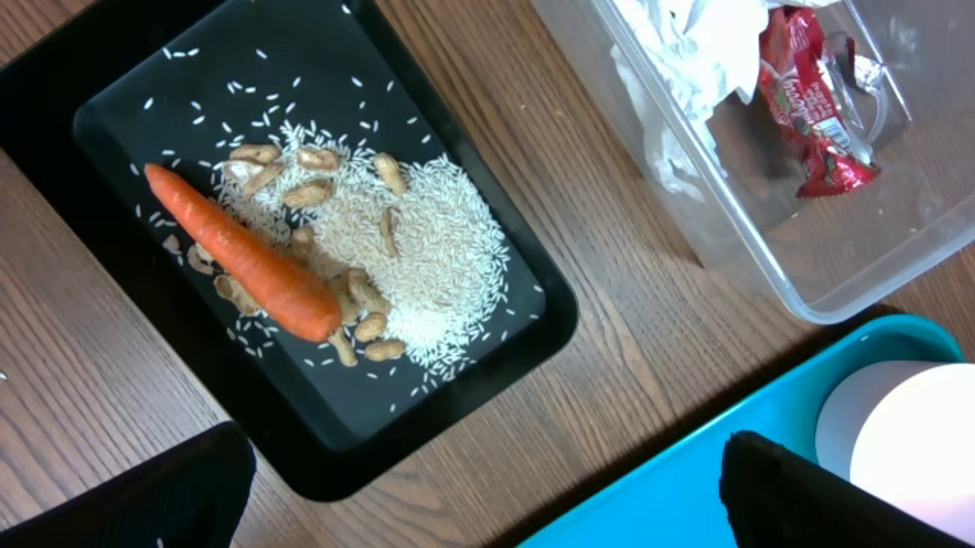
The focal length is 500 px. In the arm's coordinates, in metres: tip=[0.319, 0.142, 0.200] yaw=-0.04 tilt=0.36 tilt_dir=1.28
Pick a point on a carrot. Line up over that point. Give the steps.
Carrot: at (296, 299)
Spot straight below the gripper: (456, 295)
Offset right in the picture ≈ -0.085 m
Offset up in the picture ≈ 0.003 m
Picture right, in the arm's axes = (cos(yaw), sin(yaw)) = (cos(-0.04), sin(-0.04)) = (0.999, -0.040)
Picture up, in the arm's axes = (-sin(yaw), cos(yaw)) = (0.040, 0.999)
Move = offset right * picture right + offset up * picture up = -0.085 * (0.999, -0.040) + 0.003 * (0.040, 0.999) = (-0.085, 0.006) m
Target = tip + move = (0.319, 0.142) + (-0.085, 0.006) = (0.234, 0.148) m
Length of the move = sqrt((-0.085)^2 + 0.006^2) = 0.085 m
Lined up already (within 0.02 m)? 0.085 >= 0.02, so no
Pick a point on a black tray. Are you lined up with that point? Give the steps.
Black tray: at (299, 426)
Spot straight below the gripper: (456, 295)
Offset right in the picture ≈ -0.096 m
Offset up in the picture ≈ -0.082 m
Picture right, in the arm's axes = (cos(yaw), sin(yaw)) = (cos(-0.04), sin(-0.04)) = (0.999, -0.040)
Picture up, in the arm's axes = (-sin(yaw), cos(yaw)) = (0.040, 0.999)
Move = offset right * picture right + offset up * picture up = -0.096 * (0.999, -0.040) + (-0.082) * (0.040, 0.999) = (-0.099, -0.078) m
Target = tip + move = (0.319, 0.142) + (-0.099, -0.078) = (0.220, 0.064) m
Length of the move = sqrt((-0.099)^2 + (-0.078)^2) = 0.126 m
Lined up (within 0.02 m)? 0.126 >= 0.02, so no
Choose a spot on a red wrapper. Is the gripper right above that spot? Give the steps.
Red wrapper: at (794, 78)
Spot straight below the gripper: (456, 295)
Offset right in the picture ≈ 0.173 m
Offset up in the picture ≈ 0.120 m
Picture right, in the arm's axes = (cos(yaw), sin(yaw)) = (cos(-0.04), sin(-0.04)) = (0.999, -0.040)
Picture up, in the arm's axes = (-sin(yaw), cos(yaw)) = (0.040, 0.999)
Move = offset right * picture right + offset up * picture up = 0.173 * (0.999, -0.040) + 0.120 * (0.040, 0.999) = (0.178, 0.113) m
Target = tip + move = (0.319, 0.142) + (0.178, 0.113) = (0.497, 0.255) m
Length of the move = sqrt(0.178^2 + 0.113^2) = 0.211 m
Lined up (within 0.02 m)? 0.211 >= 0.02, so no
